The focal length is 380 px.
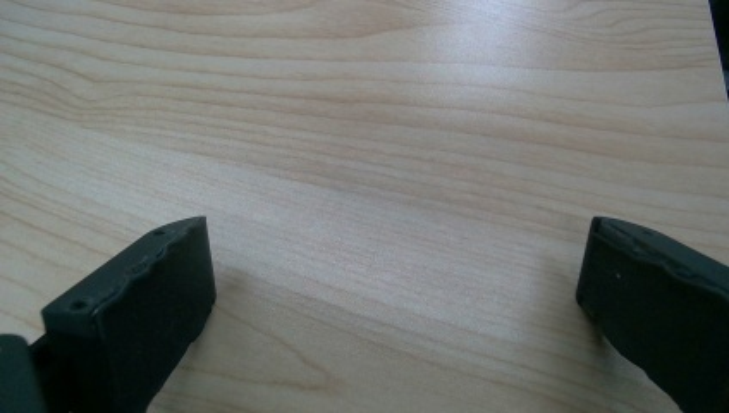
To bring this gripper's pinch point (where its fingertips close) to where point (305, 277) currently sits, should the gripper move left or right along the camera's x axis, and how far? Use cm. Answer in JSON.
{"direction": "left", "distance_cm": 2.4}

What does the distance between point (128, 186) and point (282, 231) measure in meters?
0.050

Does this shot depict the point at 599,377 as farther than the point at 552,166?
No

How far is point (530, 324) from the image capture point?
0.310ft

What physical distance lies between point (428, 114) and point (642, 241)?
7.3 cm

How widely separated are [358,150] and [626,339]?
8.2 cm

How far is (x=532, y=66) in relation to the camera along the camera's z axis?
134 millimetres

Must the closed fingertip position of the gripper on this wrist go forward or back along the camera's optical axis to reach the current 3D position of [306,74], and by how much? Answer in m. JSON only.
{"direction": "forward", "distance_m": 0.020}

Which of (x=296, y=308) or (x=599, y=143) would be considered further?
(x=599, y=143)

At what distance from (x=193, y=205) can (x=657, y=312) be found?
112 millimetres

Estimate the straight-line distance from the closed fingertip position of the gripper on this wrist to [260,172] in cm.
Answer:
4.4

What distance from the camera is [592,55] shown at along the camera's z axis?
13.7 cm

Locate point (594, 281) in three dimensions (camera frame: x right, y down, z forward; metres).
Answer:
(0.049, 0.016, 0.079)

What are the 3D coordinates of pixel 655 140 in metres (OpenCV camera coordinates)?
(0.095, -0.021, 0.120)

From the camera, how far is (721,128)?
0.122 metres

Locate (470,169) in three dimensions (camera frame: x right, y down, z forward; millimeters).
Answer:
(33, -11, 115)

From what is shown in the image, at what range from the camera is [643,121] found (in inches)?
4.86

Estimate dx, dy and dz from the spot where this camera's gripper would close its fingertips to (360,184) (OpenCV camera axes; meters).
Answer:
(-0.010, -0.013, 0.000)

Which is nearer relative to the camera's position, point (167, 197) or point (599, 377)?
point (599, 377)

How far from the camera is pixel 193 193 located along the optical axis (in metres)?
0.111

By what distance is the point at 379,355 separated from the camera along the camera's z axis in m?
0.091

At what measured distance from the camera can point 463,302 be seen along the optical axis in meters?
0.097

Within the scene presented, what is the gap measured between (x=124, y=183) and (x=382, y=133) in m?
0.081

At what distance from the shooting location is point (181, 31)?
0.466ft

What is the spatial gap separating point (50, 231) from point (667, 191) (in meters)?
0.181
